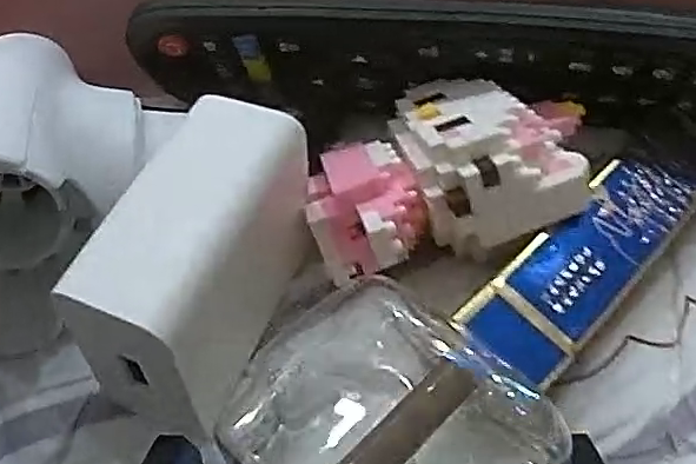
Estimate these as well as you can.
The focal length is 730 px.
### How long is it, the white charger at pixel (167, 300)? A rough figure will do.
About 2 inches.

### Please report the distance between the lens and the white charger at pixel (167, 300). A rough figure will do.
About 4 inches.

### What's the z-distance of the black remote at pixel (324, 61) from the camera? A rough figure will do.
About 6 inches.

